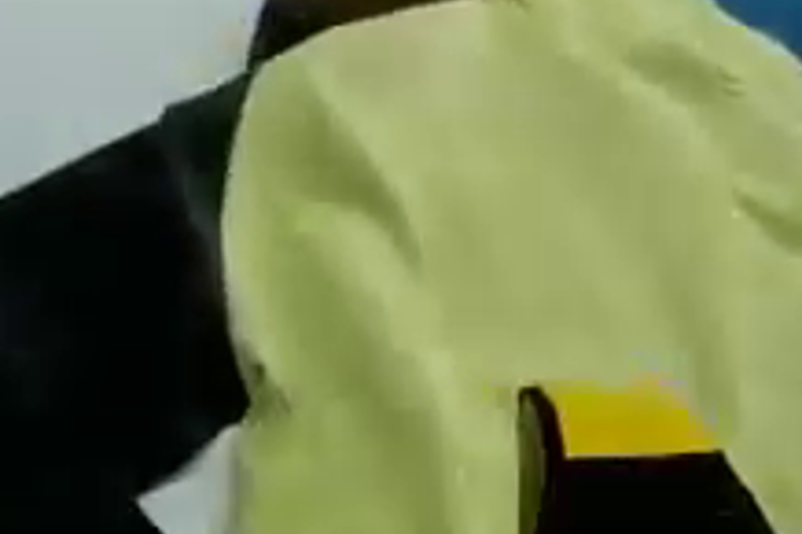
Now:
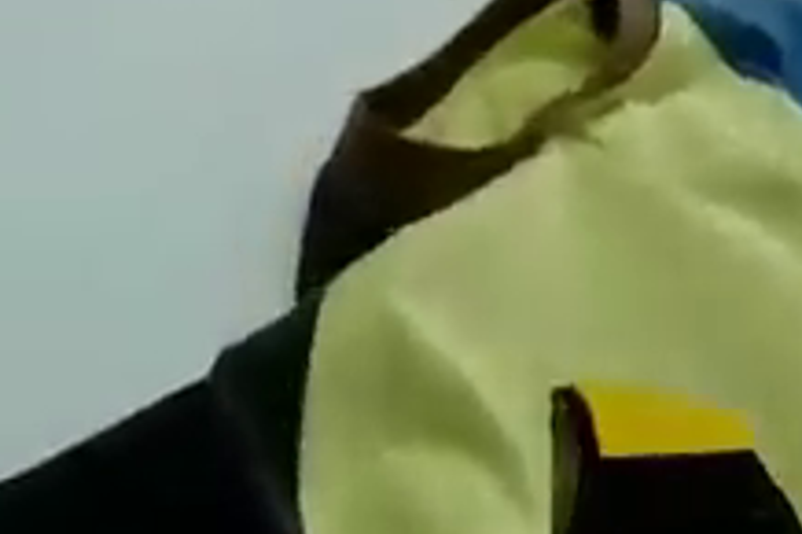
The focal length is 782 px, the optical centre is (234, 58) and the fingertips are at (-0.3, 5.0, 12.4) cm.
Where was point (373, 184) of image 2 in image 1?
out of view
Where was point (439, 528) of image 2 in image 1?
[343, 275]
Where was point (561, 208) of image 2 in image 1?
[481, 48]
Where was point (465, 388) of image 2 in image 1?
[375, 168]
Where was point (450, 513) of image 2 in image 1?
[353, 264]
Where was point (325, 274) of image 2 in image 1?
[264, 57]
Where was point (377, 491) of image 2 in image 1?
[292, 235]
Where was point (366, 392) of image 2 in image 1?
[288, 150]
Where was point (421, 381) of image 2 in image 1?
[337, 152]
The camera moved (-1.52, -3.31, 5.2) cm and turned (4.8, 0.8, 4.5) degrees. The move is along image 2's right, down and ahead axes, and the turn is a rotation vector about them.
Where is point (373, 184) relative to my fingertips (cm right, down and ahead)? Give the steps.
Same point in image 1: out of view, so can't triangulate
Depth by eye: about 20.5 cm
Right of the camera = (x - centre x) * depth / focal length = (373 - 234) * 20.5 / 782 = 3.6 cm
Down from the camera = (y - centre y) * depth / focal length = (184 - 58) * 20.5 / 782 = 3.3 cm
Offset = (right, down, depth) - fingertips = (3.6, 3.3, 20.5) - (-0.3, 5.0, 12.4) = (3.9, -1.7, 8.1) cm
Would the fingertips close on that exact spot? no
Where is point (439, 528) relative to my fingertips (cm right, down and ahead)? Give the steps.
Same point in image 1: (343, 275)
Lens distortion: too large to triangulate
Depth by eye: about 15.2 cm
Right of the camera: about 4.7 cm
Down from the camera: about 10.8 cm
Offset = (right, down, depth) - fingertips = (4.7, 10.8, 15.2) - (-0.3, 5.0, 12.4) = (5.0, 5.8, 2.8) cm
Would the fingertips close on that exact spot? no
